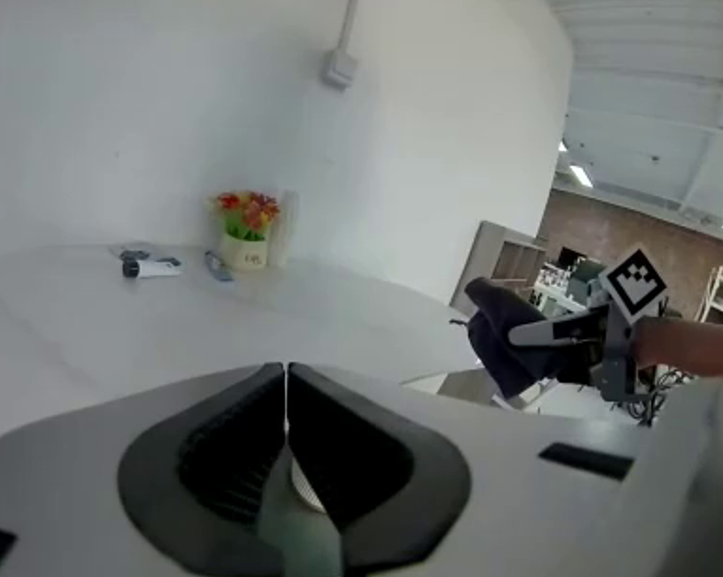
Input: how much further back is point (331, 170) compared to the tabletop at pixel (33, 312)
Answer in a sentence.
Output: The front-to-back separation from the tabletop at pixel (33, 312) back to point (331, 170) is 21.7 inches.
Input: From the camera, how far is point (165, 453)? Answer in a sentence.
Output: Point (165, 453) appears at a camera distance of 2.0 inches.
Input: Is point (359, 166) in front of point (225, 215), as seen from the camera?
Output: nope
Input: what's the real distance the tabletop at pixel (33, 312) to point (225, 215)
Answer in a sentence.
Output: The tabletop at pixel (33, 312) and point (225, 215) are 17.6 inches apart.
